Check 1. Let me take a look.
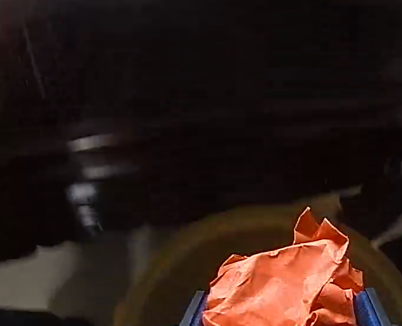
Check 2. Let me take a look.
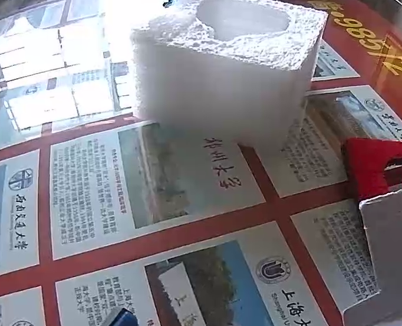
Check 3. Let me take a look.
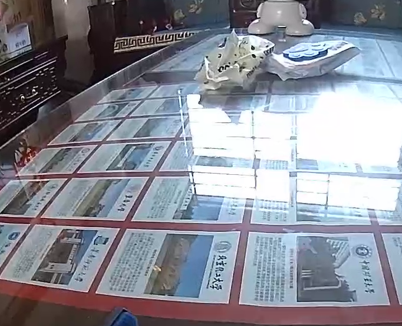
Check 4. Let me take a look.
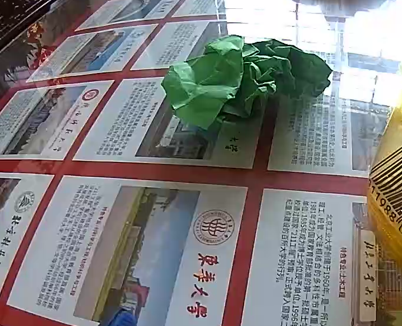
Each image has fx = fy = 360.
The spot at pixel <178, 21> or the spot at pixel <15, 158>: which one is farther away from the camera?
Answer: the spot at pixel <178, 21>
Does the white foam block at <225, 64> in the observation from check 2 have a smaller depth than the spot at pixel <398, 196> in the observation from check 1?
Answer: yes
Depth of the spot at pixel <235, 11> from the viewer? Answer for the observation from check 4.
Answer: 0.280 metres
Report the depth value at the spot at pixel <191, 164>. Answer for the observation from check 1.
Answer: 0.298 metres
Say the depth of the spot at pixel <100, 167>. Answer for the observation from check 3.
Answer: 0.408 metres
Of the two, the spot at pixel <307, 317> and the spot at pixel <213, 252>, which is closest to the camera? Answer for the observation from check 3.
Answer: the spot at pixel <307, 317>
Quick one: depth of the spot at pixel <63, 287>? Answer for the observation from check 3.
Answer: 0.247 metres
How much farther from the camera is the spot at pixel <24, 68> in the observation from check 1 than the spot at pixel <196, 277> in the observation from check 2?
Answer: 0.069 metres
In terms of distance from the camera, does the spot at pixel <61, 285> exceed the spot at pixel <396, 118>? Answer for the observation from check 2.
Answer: no
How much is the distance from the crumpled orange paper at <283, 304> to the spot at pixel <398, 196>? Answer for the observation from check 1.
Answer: 0.469 metres
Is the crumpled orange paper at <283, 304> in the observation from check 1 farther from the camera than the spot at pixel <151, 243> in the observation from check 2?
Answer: no
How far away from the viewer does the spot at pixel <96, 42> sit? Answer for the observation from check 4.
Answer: 0.289 metres
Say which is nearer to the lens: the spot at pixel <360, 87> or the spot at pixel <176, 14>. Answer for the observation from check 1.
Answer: the spot at pixel <176, 14>
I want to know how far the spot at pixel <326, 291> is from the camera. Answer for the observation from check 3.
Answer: 0.211 metres
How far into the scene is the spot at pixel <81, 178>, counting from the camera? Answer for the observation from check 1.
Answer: 0.276 metres
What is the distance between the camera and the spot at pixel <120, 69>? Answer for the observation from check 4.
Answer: 0.244 metres
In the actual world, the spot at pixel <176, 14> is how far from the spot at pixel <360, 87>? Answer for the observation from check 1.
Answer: 0.171 metres
